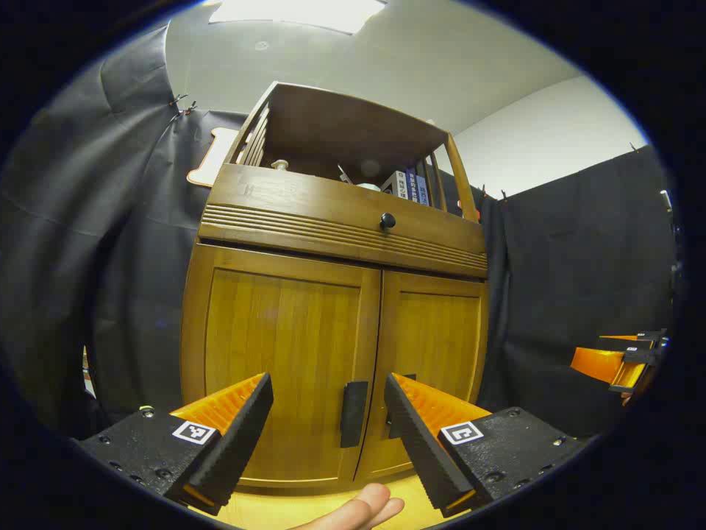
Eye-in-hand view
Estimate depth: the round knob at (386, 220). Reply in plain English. The round knob at (386, 220) lies at roughly 0.364 m from the camera.
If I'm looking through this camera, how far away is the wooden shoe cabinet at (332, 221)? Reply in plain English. The estimated depth of the wooden shoe cabinet at (332, 221) from the camera is 0.349 m.
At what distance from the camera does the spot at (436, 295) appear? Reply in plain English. The depth of the spot at (436, 295) is 0.400 m.
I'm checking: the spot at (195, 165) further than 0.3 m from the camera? yes
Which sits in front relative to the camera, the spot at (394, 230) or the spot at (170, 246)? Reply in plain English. Comparing how far the spot at (394, 230) and the spot at (170, 246) are from the camera, the nearer is the spot at (394, 230).
